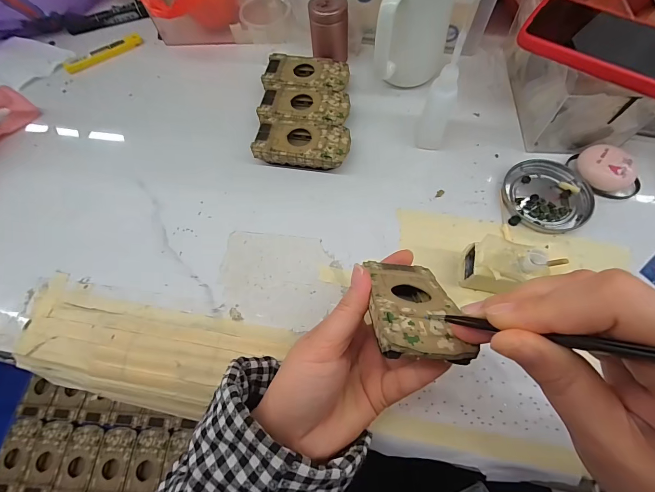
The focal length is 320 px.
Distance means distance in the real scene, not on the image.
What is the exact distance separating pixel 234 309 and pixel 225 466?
0.127m

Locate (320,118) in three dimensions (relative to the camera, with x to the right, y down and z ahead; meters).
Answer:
(-0.007, -0.135, 0.341)

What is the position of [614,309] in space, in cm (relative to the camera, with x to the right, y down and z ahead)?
(8.9, 2.0, 9.9)

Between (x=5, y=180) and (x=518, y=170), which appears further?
(x=5, y=180)

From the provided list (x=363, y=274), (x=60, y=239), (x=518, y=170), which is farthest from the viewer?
(x=60, y=239)

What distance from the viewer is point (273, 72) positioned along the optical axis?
14.71 inches

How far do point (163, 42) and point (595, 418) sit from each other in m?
0.575

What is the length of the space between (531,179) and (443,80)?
134mm

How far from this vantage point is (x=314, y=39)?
1.263 ft

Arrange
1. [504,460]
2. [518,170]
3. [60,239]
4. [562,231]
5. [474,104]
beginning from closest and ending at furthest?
[504,460]
[562,231]
[518,170]
[474,104]
[60,239]

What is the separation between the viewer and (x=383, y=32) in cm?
31.4

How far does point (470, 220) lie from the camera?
30.7 centimetres

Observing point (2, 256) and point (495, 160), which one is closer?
point (495, 160)

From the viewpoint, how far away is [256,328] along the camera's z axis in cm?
27.3

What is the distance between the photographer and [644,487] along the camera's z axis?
4.34 inches

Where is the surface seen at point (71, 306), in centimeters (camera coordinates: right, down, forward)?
(-23.2, 5.4, 29.0)

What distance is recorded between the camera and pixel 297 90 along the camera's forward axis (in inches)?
14.18

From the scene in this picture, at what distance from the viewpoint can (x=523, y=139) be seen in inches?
13.52

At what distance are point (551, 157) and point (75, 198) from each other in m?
0.596

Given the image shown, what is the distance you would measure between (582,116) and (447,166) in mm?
127

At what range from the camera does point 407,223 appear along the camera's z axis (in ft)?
1.017

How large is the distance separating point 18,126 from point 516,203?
57.1 cm

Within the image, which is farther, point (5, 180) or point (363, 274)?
point (5, 180)
